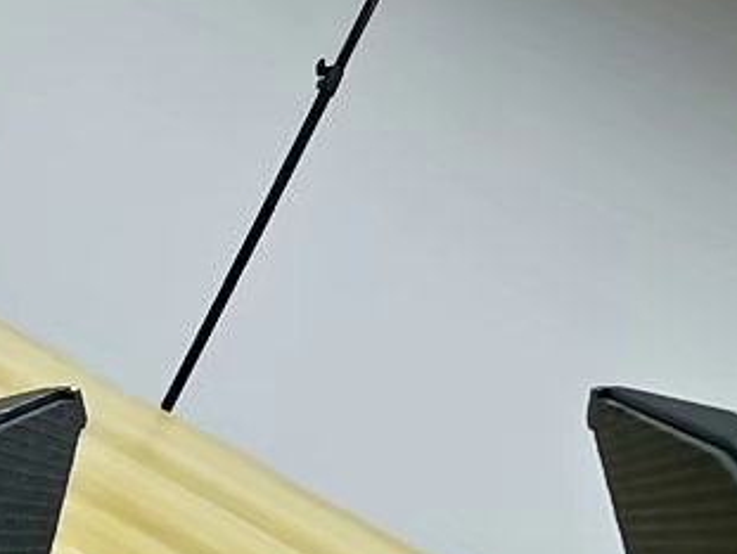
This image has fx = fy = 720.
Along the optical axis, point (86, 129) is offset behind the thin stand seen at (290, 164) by 65 centimetres.
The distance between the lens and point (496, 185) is 156 centimetres.
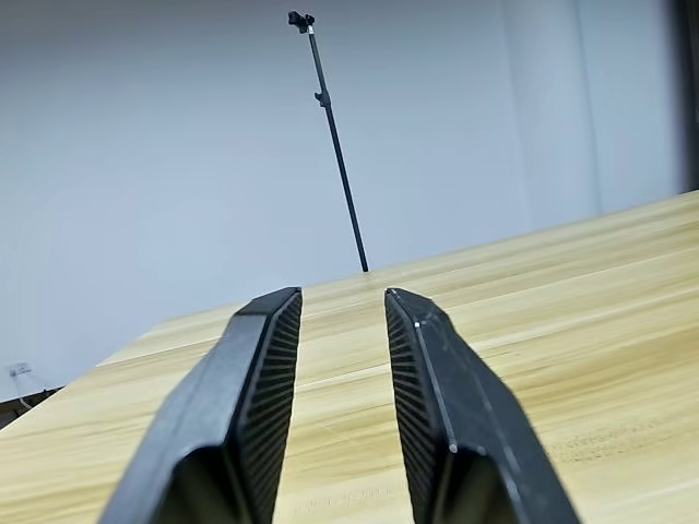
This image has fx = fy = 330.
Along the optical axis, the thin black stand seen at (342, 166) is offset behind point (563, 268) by 40 centimetres.
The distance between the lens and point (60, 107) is 129 centimetres.
